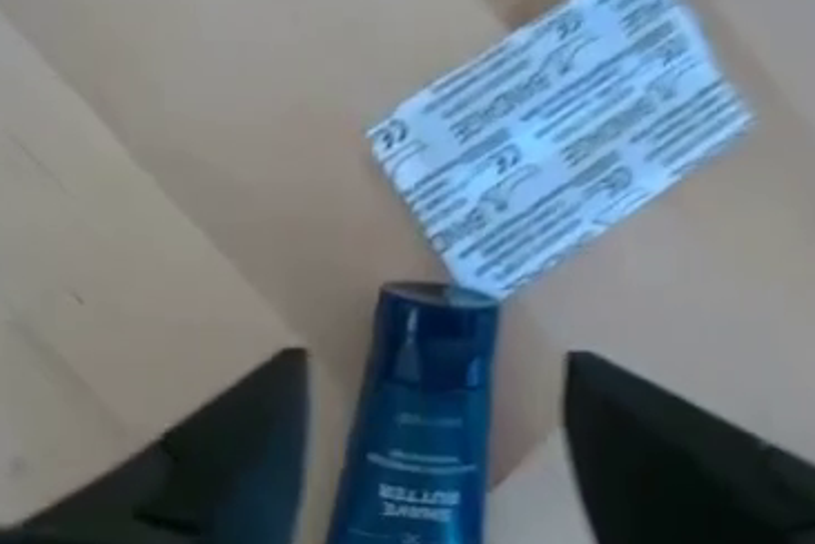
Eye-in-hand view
- In this camera frame, is the dark tube above or below where the gripper is pointing, i.e. should it move up or down?
- Down
- how much to nudge the hand left or right for the dark tube
Give it in inches.
- 0.1 inches left
- How deep is the dark tube relative to the fingertips, in the gripper's pointing direction? Give it in inches.
- About 1.3 inches
